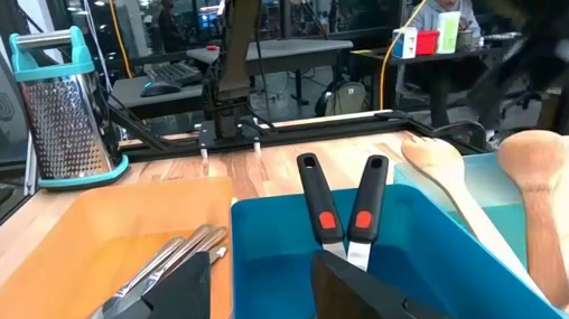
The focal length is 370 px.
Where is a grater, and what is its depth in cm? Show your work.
Pixel: (82, 161)
Edge pixels: (28, 116), (105, 98)
Size in the image = √((105 − 28)² + (116 − 98)²) = 79 px
Real size ≈ 13.0 cm
Depth = focal length × real size / size in the image = 370 × 13.0 / 79 = 60.9 cm
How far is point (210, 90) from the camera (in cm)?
70.3
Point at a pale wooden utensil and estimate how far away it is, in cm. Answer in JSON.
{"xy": [532, 150], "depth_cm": 36.7}
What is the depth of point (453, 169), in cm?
38.4
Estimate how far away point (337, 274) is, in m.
0.088
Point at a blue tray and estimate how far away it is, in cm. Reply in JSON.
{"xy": [430, 261], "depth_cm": 33.3}
